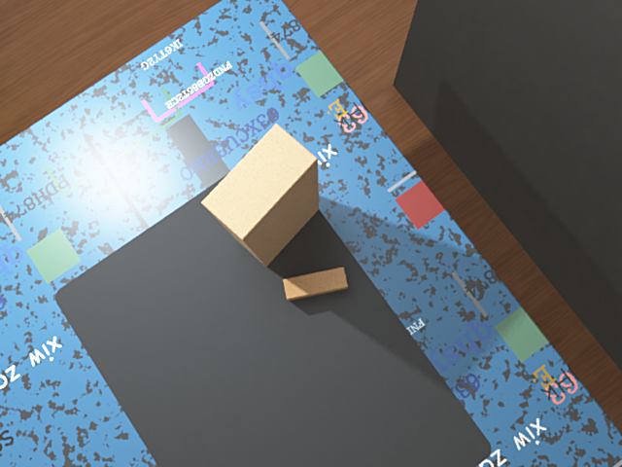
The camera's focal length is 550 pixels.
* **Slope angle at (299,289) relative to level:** 0°
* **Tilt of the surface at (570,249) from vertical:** 0°
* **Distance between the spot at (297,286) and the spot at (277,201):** 0.173m
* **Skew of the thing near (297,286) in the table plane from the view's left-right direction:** 12°
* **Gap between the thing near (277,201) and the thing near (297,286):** 0.027m
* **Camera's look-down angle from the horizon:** 80°
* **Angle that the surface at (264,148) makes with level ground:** 0°
